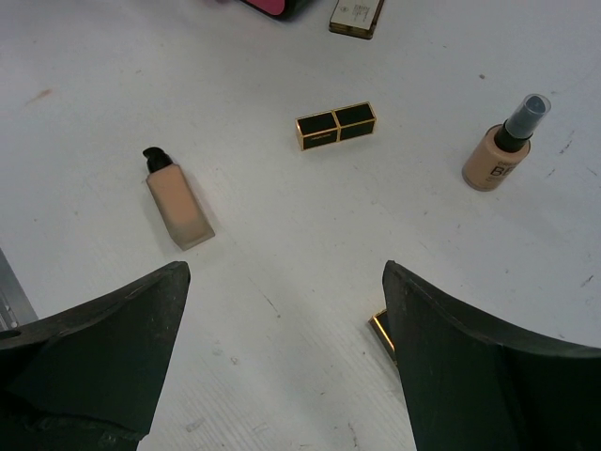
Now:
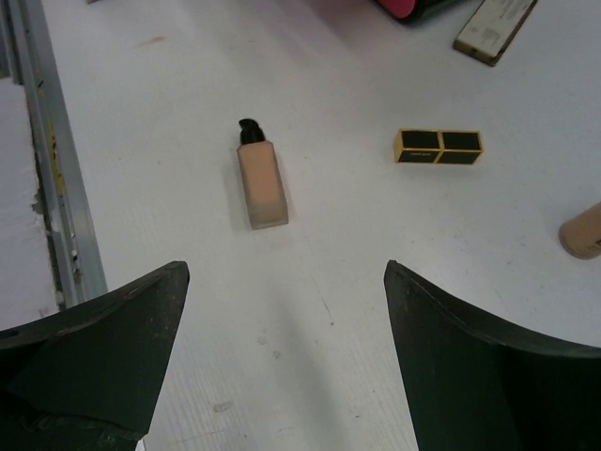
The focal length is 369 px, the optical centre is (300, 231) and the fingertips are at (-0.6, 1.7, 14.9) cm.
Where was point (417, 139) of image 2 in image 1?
[314, 124]
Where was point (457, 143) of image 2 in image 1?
[352, 117]
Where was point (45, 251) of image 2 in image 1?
out of view
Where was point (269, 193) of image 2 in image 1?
[187, 212]
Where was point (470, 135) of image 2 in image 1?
[361, 107]
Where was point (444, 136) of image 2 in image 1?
[338, 115]
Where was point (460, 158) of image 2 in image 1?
[359, 130]
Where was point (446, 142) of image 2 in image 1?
[341, 119]
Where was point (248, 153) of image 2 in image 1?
[157, 181]
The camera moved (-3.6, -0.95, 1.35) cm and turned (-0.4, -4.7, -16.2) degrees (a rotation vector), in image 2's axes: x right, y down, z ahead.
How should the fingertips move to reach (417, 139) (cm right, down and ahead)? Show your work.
In image 1: (314, 124)
Lens distortion: small
Corrected for the turn = (314, 124) rotated by (0.4, 4.7, 16.2) degrees = (374, 133)
Disparity in x = 374 - 417 = -43 px
Pixels from centre = 374 - 300 = 74 px
Depth = (focal length * move right - pixels from centre * move ahead) / disparity = (369 * (-3.6) - 74 * 1.35) / (-43) = (-1328.4 - 99.9) / (-43) = -1428.3 / (-43) = 33.2 cm
Right of the camera = (x - centre x) * depth / focal length = (417 - 300) * 33.2 / 369 = 10.5 cm
Down from the camera = (y - centre y) * depth / focal length = (139 - 231) * 33.2 / 369 = -8.3 cm
Offset = (right, down, depth) - fingertips = (10.5, -8.3, 33.2) - (-0.6, 1.7, 14.9) = (11.1, -10.0, 18.3) cm
Between the fingers? no
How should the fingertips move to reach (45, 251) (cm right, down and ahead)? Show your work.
In image 1: out of view, so can't triangulate
Depth ~ 30.4 cm
Right of the camera ~ -21.3 cm
Down from the camera ~ 1.7 cm
Offset = (right, down, depth) - fingertips = (-21.3, 1.7, 30.4) - (-0.6, 1.7, 14.9) = (-20.7, 0.0, 15.5) cm
Between the fingers? no
